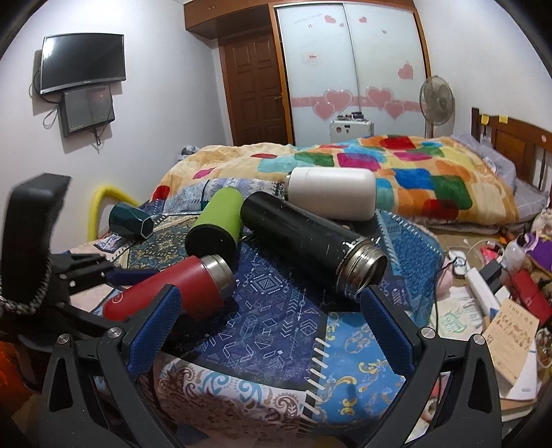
[request] Suppose another picture is butted against this photo's left edge. Is the dark teal cup at <131, 221> nearer that shared border than the opposite edge?
[reply] Yes
[request] If the picture were gradually cropped from its right side, which of the white cup at <331, 196> or the green cup at <214, 227> would survive longer?
[reply] The green cup
[request] Drag the dark teal cup at <131, 221> horizontally toward the nearest side edge of the frame. Which of its sides is at the front, left or right?
[reply] Left
[request] If the robot exchanged the positions of the green cup at <214, 227> and the black flask, would the black flask appear on the right or left of the green cup at <214, 227>?
[reply] Left
